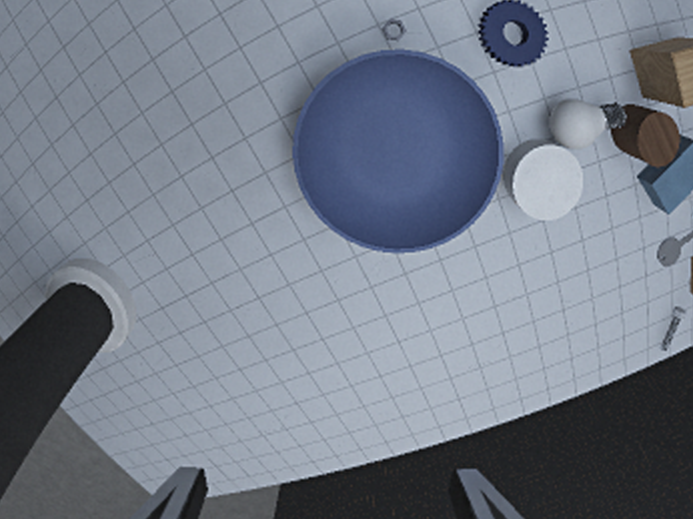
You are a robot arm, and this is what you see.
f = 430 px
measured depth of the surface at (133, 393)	38.9 centimeters
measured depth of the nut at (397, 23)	24.0 centimeters
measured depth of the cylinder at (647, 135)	22.9 centimeters
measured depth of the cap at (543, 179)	26.1 centimeters
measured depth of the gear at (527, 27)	23.0 centimeters
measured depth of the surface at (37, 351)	23.3 centimeters
